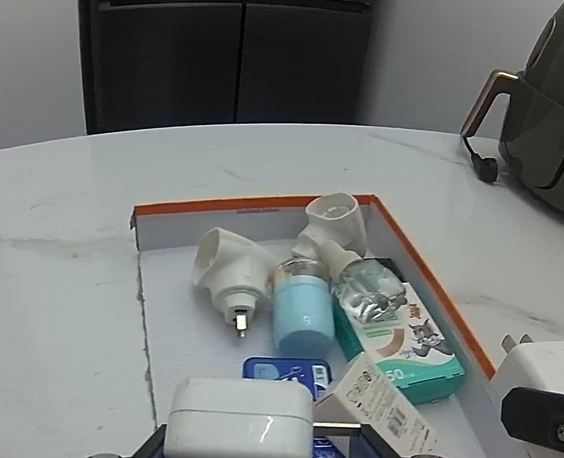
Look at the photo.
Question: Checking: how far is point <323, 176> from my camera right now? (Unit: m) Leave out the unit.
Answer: 0.597

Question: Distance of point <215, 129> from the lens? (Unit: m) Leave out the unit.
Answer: 0.674

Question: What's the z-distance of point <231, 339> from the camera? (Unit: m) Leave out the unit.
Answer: 0.363

